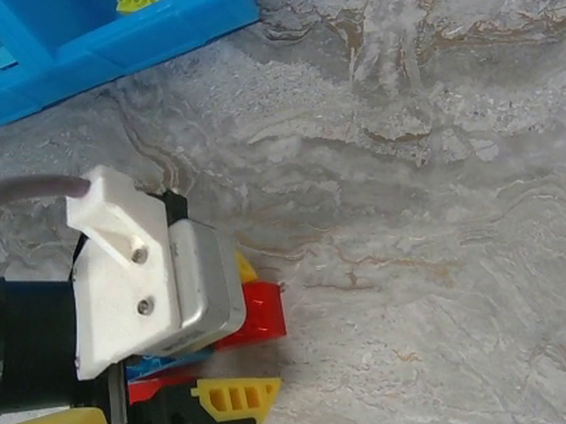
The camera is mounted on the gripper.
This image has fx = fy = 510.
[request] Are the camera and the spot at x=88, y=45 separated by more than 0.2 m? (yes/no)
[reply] yes
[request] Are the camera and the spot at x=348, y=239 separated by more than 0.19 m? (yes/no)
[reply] yes
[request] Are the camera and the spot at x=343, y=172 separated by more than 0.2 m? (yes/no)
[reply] yes
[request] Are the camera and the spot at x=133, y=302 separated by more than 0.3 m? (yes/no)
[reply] no
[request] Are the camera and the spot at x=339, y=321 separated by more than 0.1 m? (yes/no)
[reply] yes
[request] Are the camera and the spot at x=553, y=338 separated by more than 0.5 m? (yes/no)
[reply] no
